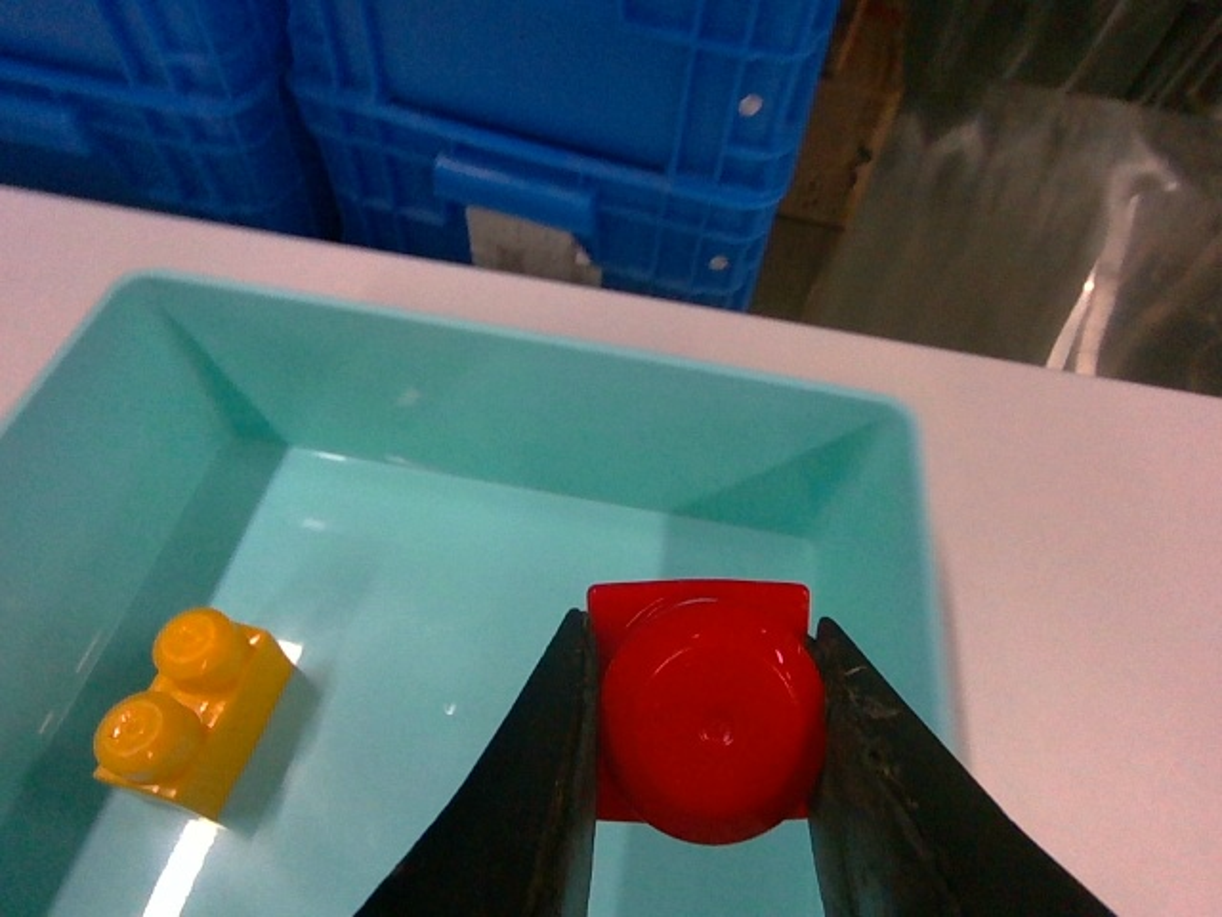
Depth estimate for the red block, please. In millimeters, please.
83
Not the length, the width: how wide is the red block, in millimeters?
25
